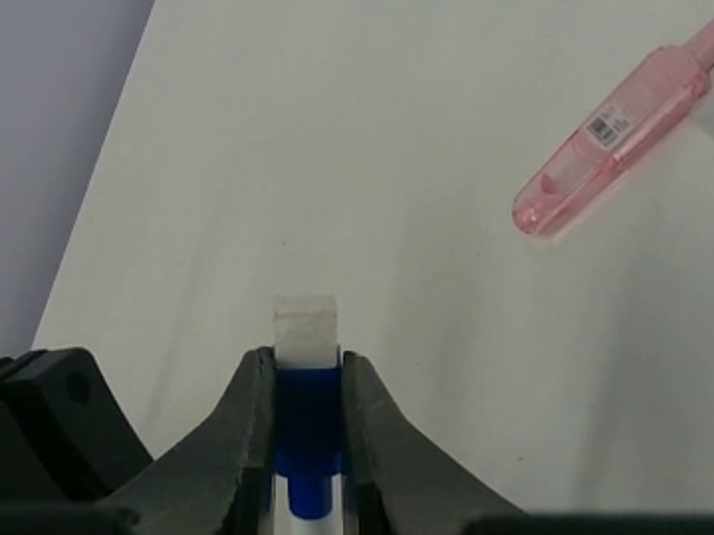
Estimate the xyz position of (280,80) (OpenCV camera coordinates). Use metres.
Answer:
(-0.049, -0.118, 0.490)

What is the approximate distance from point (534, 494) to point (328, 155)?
223mm

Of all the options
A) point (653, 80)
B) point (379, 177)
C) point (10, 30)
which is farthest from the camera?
point (10, 30)

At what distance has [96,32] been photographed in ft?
2.263

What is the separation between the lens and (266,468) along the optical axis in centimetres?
9.3

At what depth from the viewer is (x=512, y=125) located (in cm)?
34.0

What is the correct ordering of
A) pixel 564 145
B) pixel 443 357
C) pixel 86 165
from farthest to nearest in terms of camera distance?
pixel 86 165, pixel 443 357, pixel 564 145

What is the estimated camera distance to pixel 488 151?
34.5 cm

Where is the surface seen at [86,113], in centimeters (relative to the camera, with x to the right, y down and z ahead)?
(-24.4, -13.9, 68.9)

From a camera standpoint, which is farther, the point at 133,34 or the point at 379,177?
the point at 133,34

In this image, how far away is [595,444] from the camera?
26.7 cm

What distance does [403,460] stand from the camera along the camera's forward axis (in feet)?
0.306

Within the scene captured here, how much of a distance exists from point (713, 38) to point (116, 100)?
0.558 meters

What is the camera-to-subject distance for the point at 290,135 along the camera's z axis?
46.1 centimetres

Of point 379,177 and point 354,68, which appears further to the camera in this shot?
point 354,68

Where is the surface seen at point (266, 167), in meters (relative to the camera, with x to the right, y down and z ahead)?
(-0.055, -0.060, 0.468)

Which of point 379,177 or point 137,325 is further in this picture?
point 137,325

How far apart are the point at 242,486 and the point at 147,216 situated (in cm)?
49.8

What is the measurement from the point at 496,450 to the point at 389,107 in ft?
0.626

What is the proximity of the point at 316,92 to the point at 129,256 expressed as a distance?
19.9 cm

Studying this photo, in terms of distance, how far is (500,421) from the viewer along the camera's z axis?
29.6 cm

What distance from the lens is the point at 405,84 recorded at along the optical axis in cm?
40.1
